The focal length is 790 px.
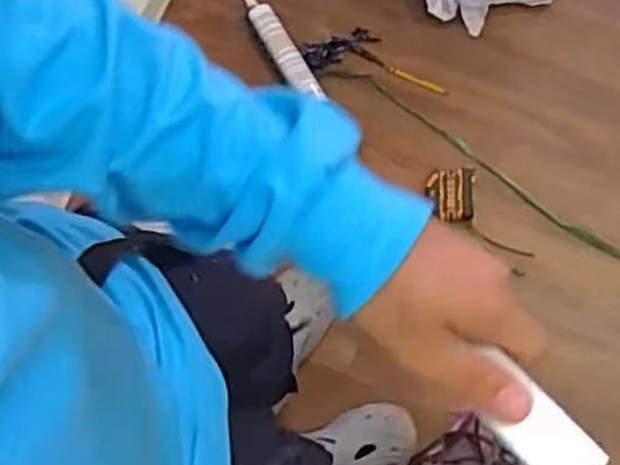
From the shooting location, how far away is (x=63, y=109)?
0.345m

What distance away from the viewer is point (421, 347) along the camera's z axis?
36.7cm

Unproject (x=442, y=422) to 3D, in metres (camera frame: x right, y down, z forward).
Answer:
(0.215, 0.299, 1.259)

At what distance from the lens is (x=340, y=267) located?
1.211 ft

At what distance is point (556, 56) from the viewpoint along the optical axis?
1342 millimetres

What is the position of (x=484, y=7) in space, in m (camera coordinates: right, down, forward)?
(0.312, -0.401, 1.352)

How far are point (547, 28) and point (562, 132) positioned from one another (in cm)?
20.0

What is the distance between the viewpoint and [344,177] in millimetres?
375

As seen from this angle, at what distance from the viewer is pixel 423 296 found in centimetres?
37.1

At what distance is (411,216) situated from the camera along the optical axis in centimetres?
38.6

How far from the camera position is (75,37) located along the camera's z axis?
1.142ft

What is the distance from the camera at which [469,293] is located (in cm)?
37.5

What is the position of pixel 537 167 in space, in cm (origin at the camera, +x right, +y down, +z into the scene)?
(39.8, -11.3, 132.9)

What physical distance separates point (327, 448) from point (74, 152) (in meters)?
0.949

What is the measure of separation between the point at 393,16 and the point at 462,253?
43.86 inches
